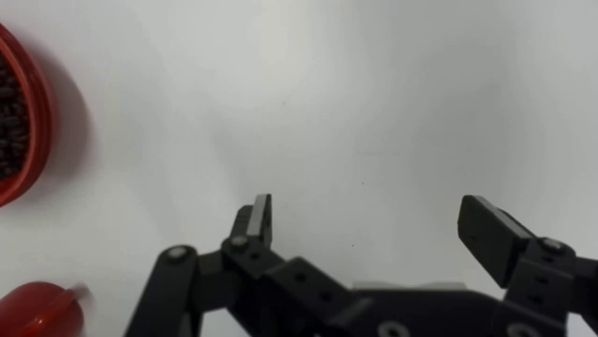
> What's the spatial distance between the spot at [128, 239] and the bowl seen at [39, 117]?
0.147 metres
